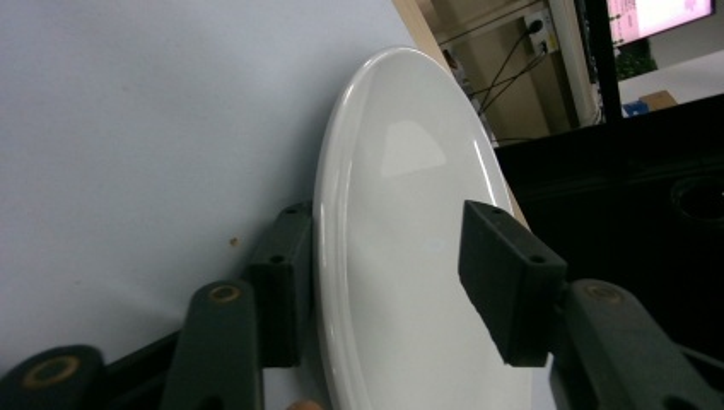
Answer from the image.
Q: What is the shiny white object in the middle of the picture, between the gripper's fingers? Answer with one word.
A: Plate
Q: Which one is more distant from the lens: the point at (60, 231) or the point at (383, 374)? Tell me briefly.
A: The point at (383, 374) sits farther back.
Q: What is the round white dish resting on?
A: The white tabletop
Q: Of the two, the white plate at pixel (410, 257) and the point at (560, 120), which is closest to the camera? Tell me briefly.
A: The white plate at pixel (410, 257), by the look of it.
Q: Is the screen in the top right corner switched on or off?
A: The screen is switched on.
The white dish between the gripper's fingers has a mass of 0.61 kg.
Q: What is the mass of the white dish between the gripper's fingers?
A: 0.61 kg
